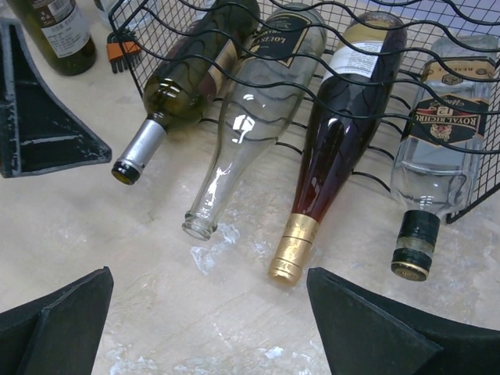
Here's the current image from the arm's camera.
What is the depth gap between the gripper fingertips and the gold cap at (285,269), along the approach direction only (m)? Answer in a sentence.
The axial distance from the jaws to the gold cap at (285,269) is 0.091 meters.
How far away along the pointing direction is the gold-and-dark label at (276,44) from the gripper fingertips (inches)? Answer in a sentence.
In the pointing direction, the distance still to close between the jaws and the gold-and-dark label at (276,44) is 11.4 inches.
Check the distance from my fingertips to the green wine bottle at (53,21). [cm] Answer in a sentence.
The green wine bottle at (53,21) sits 40.8 centimeters from the gripper's fingertips.
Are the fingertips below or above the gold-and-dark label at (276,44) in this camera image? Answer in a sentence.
In the camera image, the fingertips are below the gold-and-dark label at (276,44).
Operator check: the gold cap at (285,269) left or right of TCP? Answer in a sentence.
The gold cap at (285,269) is positioned to the gripper's right.
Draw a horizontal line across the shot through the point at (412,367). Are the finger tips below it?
No.
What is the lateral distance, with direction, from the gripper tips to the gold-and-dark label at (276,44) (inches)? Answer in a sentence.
To line the gripper up with the gold-and-dark label at (276,44), it needs to move 2.9 inches to the right.
